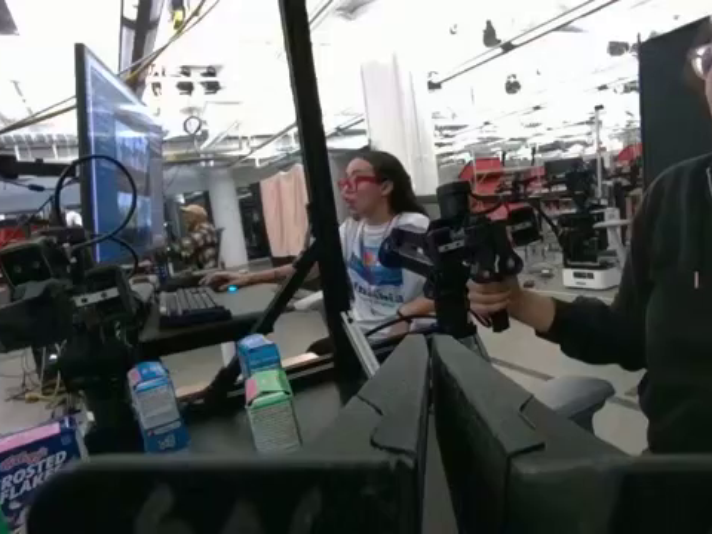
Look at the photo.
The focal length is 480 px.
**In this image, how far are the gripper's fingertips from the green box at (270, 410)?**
~34.8 cm.

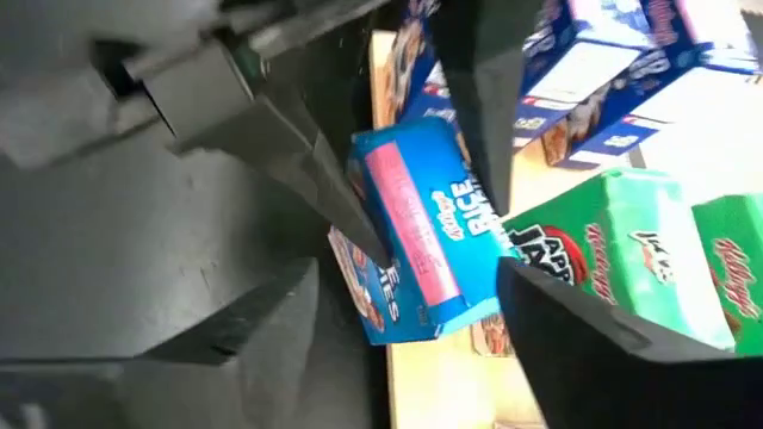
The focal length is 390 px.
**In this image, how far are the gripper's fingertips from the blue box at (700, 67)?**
~19.7 cm.

